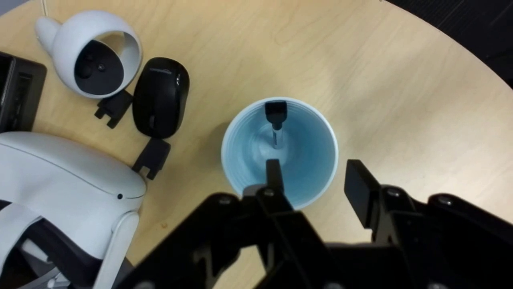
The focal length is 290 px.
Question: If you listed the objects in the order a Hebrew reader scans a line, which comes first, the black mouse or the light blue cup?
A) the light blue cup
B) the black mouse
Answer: A

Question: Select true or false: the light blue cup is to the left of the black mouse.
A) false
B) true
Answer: A

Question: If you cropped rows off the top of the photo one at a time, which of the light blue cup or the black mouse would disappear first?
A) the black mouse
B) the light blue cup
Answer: A

